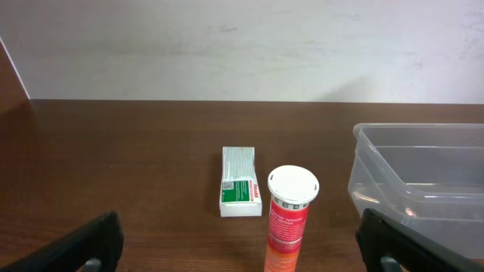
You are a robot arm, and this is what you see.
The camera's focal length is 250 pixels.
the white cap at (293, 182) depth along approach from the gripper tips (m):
0.062
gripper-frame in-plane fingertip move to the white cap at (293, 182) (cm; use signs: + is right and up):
3.4, -2.7
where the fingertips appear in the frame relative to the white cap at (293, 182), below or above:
below
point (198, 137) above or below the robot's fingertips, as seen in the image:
above
